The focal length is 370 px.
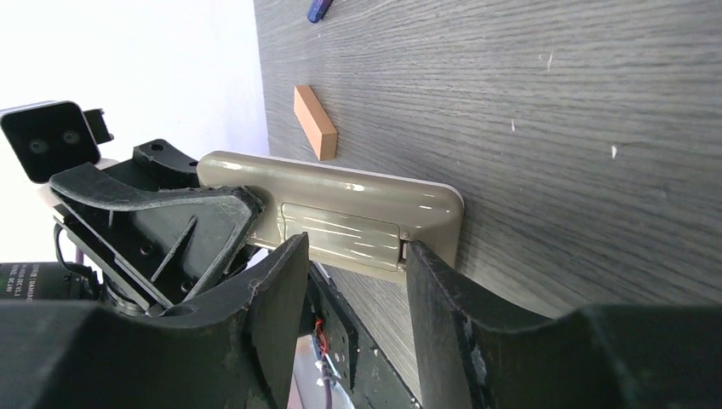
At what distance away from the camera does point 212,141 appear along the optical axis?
0.585m

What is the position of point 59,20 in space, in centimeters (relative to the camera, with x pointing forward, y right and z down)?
(46.1, -38.4, -23.3)

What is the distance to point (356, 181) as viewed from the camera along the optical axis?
0.153 meters

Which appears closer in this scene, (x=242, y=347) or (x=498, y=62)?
(x=242, y=347)

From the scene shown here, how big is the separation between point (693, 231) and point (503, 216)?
0.058 metres

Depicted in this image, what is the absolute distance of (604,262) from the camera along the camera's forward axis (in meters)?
0.102

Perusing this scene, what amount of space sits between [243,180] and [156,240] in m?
0.067

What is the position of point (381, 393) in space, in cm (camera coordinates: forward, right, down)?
(27.9, 1.4, 14.3)

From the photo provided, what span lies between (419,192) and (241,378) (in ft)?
0.312

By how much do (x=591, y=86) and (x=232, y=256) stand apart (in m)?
0.159

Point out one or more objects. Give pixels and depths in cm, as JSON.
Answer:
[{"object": "battery cover", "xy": [340, 234], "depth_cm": 16.2}, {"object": "orange block", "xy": [315, 122], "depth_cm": 28.3}]

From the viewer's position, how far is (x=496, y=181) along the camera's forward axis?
0.135m

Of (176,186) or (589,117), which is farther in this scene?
(176,186)

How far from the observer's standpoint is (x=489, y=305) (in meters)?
0.081

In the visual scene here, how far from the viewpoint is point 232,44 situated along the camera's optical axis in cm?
54.8

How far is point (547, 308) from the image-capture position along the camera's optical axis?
0.404 ft

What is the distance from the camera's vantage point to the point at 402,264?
0.155 m

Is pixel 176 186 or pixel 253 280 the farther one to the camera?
pixel 176 186
